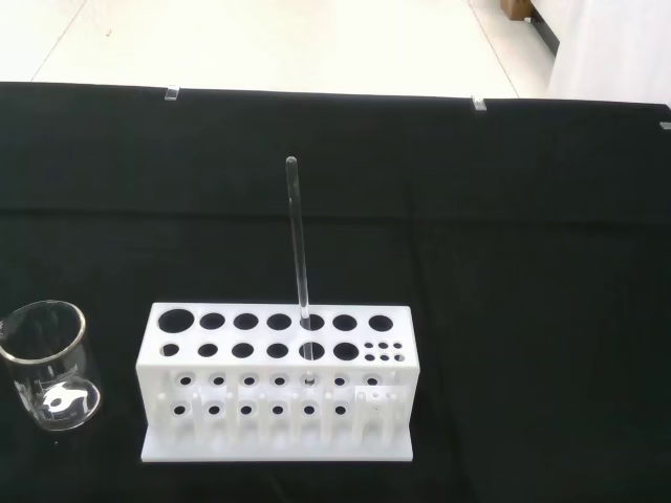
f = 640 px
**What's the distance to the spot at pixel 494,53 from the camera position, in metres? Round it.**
3.03 metres

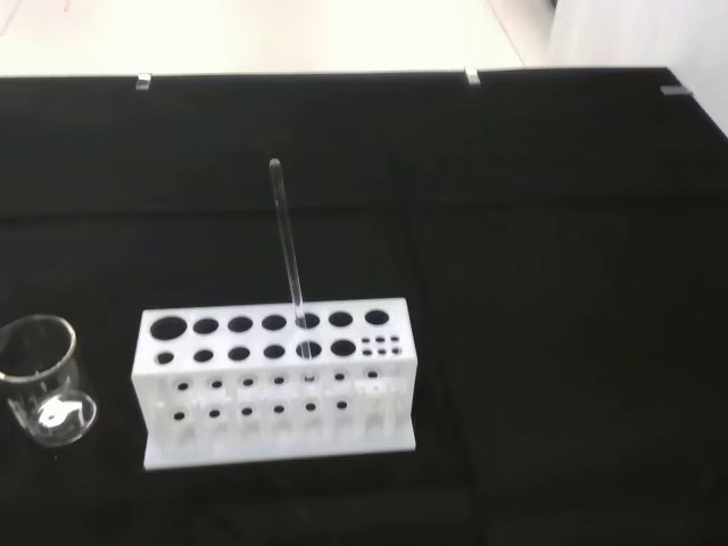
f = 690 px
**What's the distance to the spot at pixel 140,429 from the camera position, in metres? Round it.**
0.61 metres

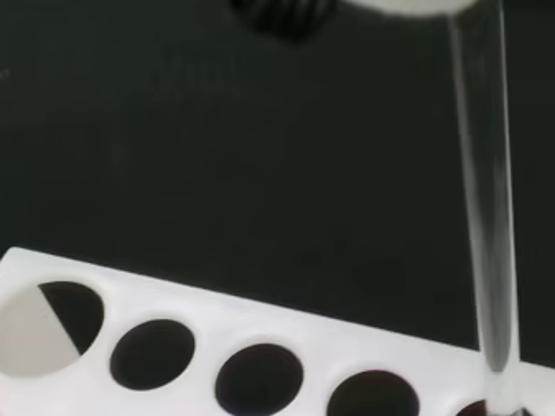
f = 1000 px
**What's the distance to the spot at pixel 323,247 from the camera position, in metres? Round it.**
0.37 metres

